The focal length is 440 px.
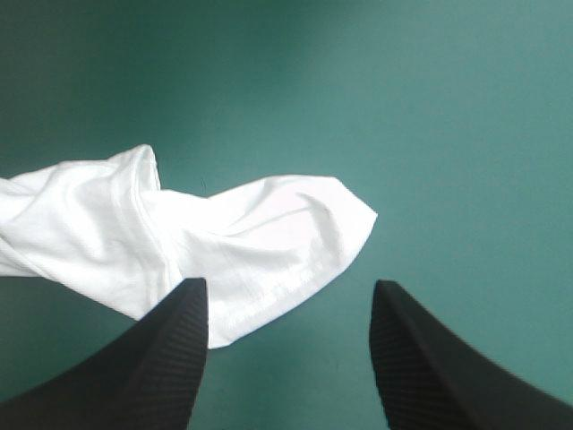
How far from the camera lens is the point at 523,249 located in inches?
13.53

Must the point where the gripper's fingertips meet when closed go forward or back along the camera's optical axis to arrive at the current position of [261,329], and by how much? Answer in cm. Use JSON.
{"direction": "forward", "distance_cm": 19.3}

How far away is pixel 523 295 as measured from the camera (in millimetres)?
333

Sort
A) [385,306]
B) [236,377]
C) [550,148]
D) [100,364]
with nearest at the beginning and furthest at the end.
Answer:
1. [100,364]
2. [385,306]
3. [236,377]
4. [550,148]

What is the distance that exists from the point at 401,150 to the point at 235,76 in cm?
15.2

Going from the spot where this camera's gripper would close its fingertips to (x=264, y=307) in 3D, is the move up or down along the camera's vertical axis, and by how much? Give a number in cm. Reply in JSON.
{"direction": "down", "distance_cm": 5.0}

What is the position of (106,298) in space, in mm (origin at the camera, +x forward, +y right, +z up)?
(311, -125, -73)

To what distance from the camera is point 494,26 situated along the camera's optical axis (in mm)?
407

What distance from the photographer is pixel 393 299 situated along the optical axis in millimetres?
105

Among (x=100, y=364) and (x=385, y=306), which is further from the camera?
(x=385, y=306)

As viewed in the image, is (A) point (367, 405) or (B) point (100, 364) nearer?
(B) point (100, 364)

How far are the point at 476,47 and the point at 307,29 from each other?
152 millimetres

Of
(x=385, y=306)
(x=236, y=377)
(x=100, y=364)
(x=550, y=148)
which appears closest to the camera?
(x=100, y=364)

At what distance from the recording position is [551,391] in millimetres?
315

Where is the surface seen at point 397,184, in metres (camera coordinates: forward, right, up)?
(0.354, 0.089, 0.008)

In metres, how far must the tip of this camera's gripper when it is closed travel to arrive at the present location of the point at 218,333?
0.206

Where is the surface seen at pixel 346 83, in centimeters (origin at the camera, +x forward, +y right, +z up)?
(38.0, 5.2, 9.5)

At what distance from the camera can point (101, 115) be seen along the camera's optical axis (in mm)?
358

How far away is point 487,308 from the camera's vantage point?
0.328 m

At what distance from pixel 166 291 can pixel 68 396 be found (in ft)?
0.833

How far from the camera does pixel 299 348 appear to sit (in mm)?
314

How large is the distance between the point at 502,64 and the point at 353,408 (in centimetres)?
31.2

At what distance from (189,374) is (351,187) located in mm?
263

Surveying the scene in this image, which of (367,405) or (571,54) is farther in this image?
(571,54)

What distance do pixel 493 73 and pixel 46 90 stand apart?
1.242 ft

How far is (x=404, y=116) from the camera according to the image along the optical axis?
0.373m

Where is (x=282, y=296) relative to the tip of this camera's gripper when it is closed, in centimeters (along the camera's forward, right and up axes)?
(19.9, -0.4, -4.3)
